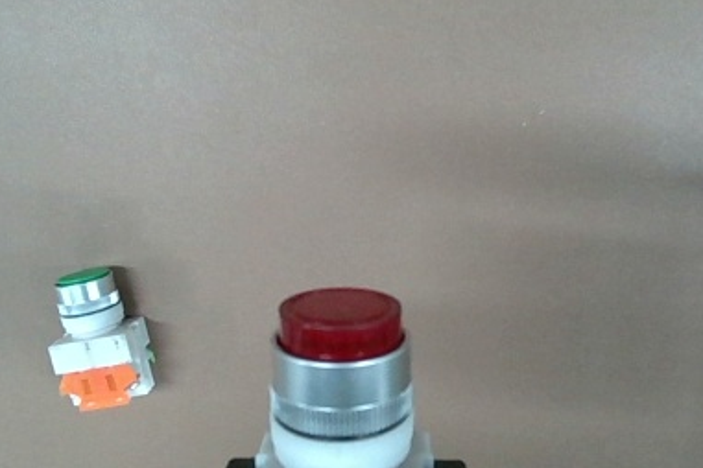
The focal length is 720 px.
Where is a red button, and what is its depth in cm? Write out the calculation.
Location: (336, 325)
Endpoints: (281, 325), (401, 325)
Span in the image = 401 - 281 = 120 px
Actual span ≈ 2.2 cm
Distance from the camera = focal length * actual span / span in the image = 720 * 2.2 / 120 = 13.2 cm
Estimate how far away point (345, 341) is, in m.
0.127
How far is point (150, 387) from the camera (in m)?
0.348
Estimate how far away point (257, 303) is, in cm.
35.4
